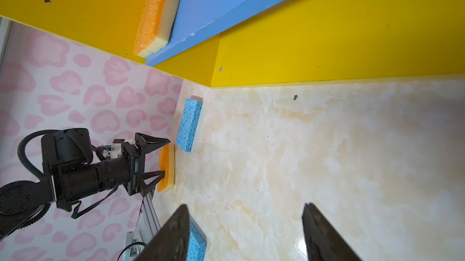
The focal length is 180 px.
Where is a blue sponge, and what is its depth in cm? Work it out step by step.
Location: (193, 105)
Endpoints: (182, 149), (194, 100)
Apparent size = √((194 - 182)² + (149 - 100)²) = 50 px
Physical size ≈ 11.6 cm
Depth = focal length × physical size / apparent size = 180 × 11.6 / 50 = 41.8 cm
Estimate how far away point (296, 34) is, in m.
0.24
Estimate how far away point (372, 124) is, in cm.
16.7
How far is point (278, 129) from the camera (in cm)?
24.8
